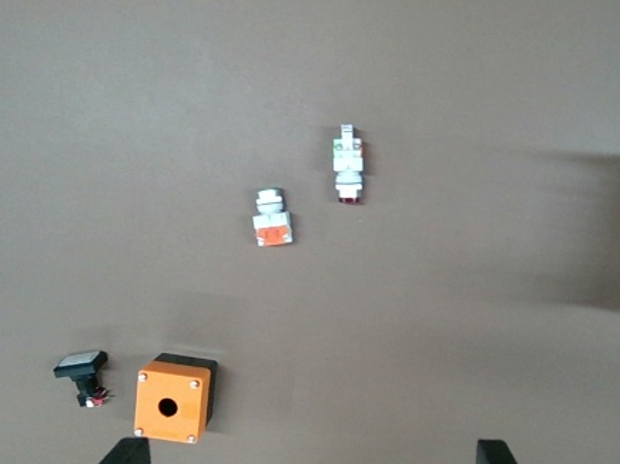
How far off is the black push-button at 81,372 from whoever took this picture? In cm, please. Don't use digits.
Sixty-five centimetres
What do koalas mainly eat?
Eucalyptus leaves
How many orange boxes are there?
There is one orange box.
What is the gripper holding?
The gripper isn't holding anything.
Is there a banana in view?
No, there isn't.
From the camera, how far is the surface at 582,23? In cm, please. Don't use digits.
Fifty-nine centimetres
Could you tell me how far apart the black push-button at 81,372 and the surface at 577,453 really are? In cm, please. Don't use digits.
Sixty centimetres
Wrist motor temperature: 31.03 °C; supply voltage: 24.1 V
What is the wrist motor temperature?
31.03 °C
